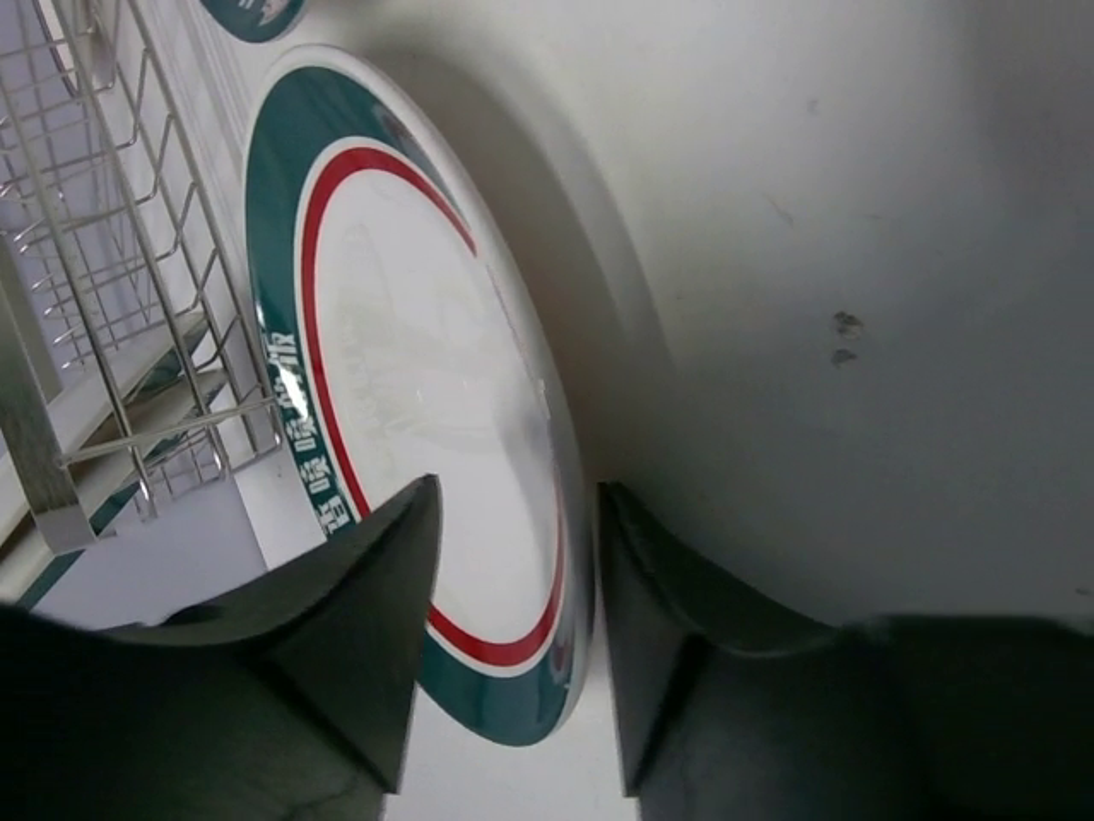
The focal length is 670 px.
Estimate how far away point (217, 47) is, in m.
0.27
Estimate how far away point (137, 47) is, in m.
0.36
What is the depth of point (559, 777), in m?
0.22
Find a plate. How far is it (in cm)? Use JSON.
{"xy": [412, 368], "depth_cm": 20.1}
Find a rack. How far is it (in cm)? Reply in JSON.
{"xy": [115, 272], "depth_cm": 57.8}
